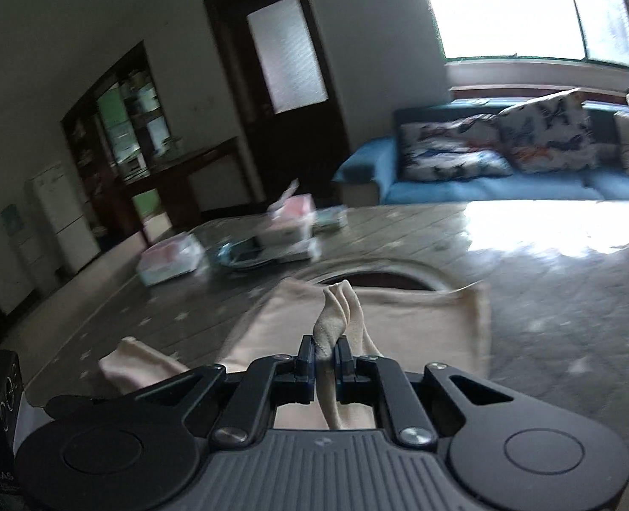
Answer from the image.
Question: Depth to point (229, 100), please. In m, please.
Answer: Roughly 2.333 meters from the viewpoint.

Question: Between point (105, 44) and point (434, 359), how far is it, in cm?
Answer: It comes to 398.2 centimeters.

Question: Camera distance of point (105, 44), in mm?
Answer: That's 2298 millimeters.

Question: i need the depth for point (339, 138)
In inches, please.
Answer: 90.7 inches from the camera.

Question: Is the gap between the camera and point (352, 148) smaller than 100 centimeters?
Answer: no

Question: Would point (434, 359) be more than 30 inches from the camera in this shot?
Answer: no

